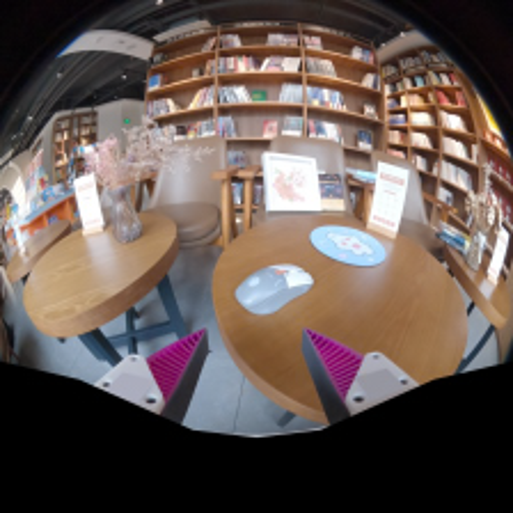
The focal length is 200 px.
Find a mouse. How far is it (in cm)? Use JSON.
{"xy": [266, 291], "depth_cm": 27.8}
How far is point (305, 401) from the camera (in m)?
0.165
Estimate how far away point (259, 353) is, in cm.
22.3
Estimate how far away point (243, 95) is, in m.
1.481
